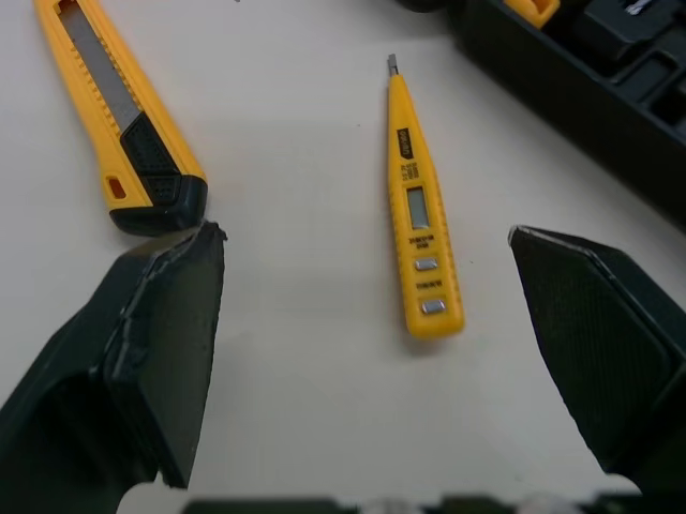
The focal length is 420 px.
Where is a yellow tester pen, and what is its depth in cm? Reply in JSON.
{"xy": [434, 313], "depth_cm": 13.8}
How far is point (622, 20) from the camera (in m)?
0.169
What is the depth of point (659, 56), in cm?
16.7
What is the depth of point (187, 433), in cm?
6.9
